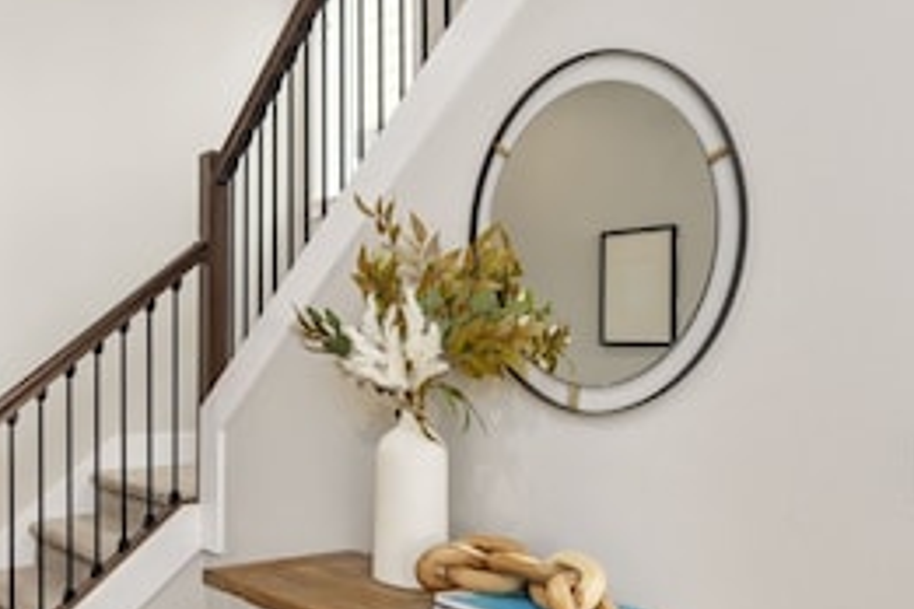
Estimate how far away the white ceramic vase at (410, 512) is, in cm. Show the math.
Edges: (410, 415), (404, 590)
Actual span ≈ 39.1 cm
Span in the image = √((410 − 404)² + (590 − 415)²) = 175 px
Focal length ≈ 1210 px
Distance from the camera = focal length × actual span ÷ span in the image = 1210 × 39.1 ÷ 175 = 270.3 cm
